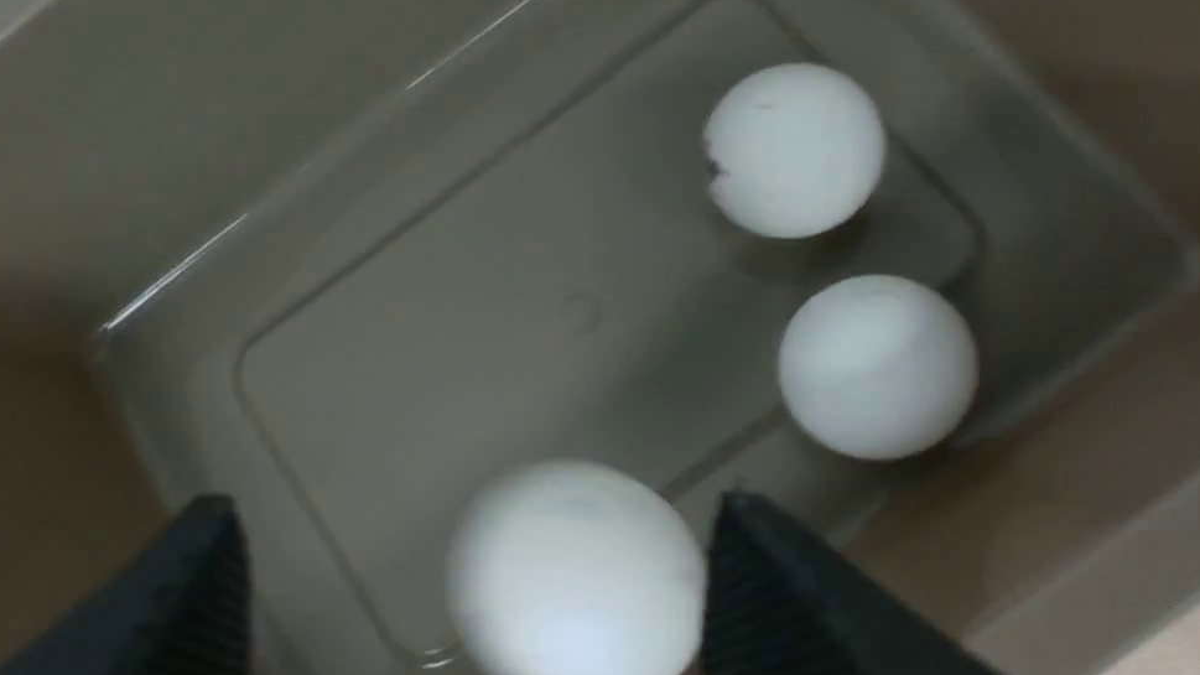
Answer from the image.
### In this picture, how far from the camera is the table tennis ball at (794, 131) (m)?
0.252 meters.

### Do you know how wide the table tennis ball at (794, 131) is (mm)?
40 millimeters.

